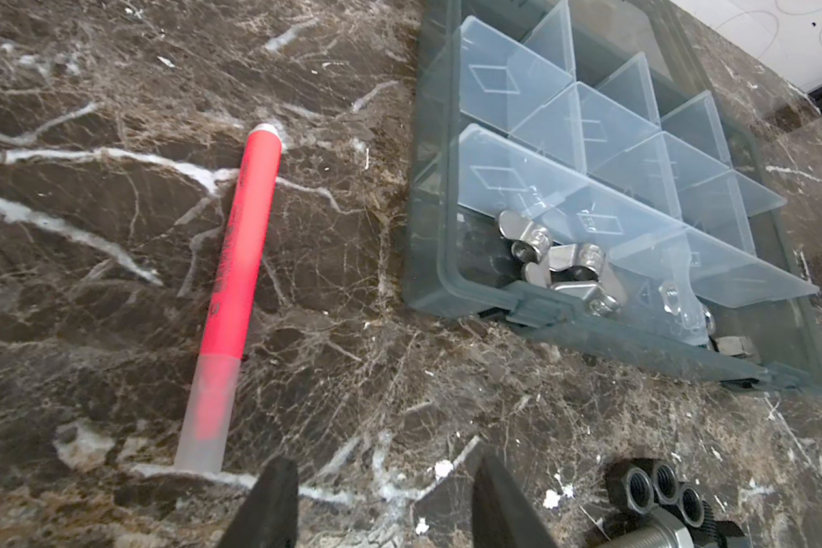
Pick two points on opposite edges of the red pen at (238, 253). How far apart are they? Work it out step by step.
Actual size ≈ 13.0 cm
Endpoints: (196, 470), (264, 124)
Size in pixels = √((264 − 196)² + (470 − 124)²) = 353 px
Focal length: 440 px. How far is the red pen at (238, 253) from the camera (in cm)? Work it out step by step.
Distance from the camera = focal length × actual size ÷ size in pixels = 440 × 13.0 ÷ 353 = 16.2 cm
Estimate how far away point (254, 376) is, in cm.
17.5
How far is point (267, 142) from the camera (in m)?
0.197
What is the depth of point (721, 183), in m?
0.301
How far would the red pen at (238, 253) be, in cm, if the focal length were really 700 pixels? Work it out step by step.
Distance from the camera = focal length × actual size ÷ size in pixels = 700 × 13.0 ÷ 353 = 25.8 cm
